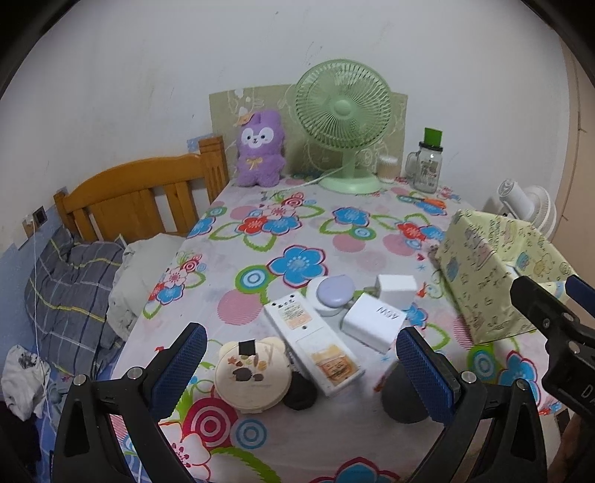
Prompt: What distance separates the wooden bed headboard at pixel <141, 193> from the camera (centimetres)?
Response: Around 65.2 centimetres.

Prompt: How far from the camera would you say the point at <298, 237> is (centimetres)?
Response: It's 38.5 centimetres away.

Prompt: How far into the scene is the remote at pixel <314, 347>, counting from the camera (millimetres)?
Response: 199 millimetres or so.

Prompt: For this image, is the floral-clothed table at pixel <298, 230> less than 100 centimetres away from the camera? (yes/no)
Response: Yes.

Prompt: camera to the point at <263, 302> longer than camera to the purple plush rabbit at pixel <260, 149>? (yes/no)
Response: No.

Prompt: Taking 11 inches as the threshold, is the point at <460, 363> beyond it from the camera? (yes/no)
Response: No.

